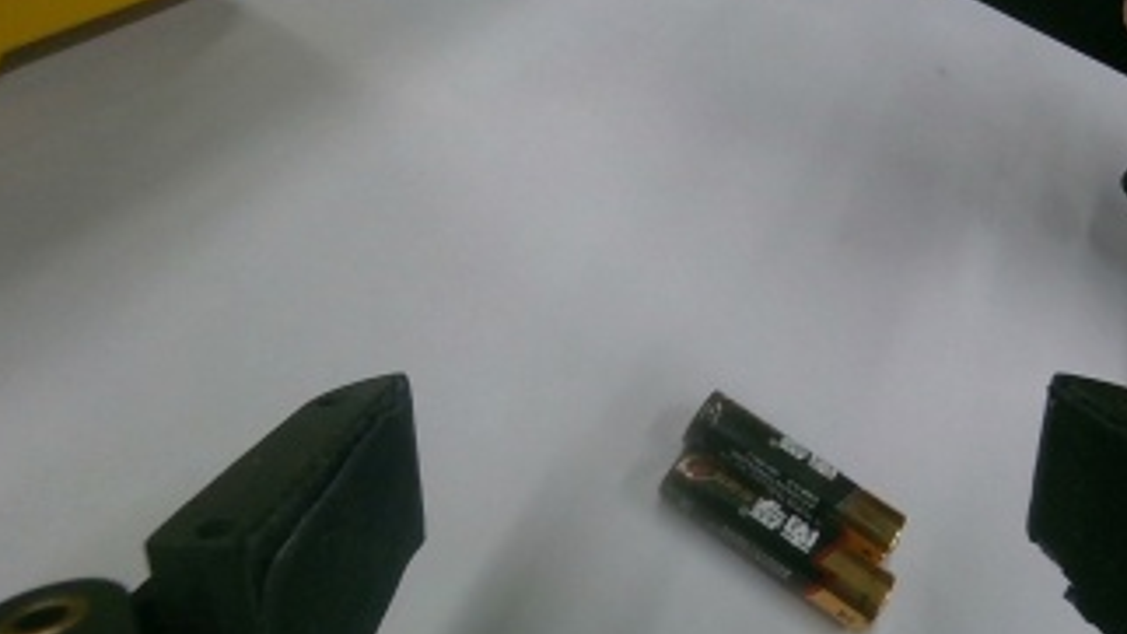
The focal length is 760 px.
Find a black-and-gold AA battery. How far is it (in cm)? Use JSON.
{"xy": [782, 541], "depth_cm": 15.1}
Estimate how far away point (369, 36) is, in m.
0.231
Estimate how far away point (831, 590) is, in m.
0.151
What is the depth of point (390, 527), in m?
0.086
